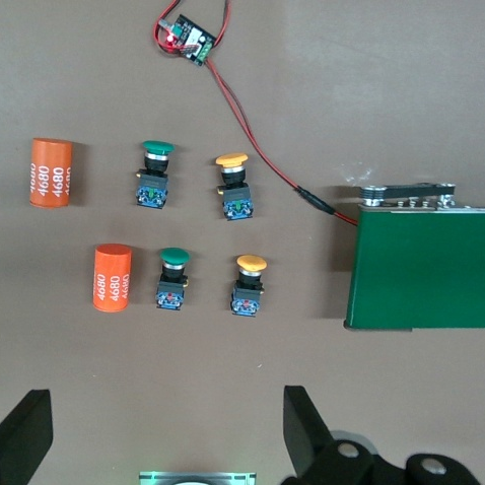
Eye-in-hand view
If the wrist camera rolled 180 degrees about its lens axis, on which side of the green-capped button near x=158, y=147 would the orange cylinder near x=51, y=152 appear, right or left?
right

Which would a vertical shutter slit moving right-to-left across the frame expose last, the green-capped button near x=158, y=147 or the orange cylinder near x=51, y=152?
the orange cylinder

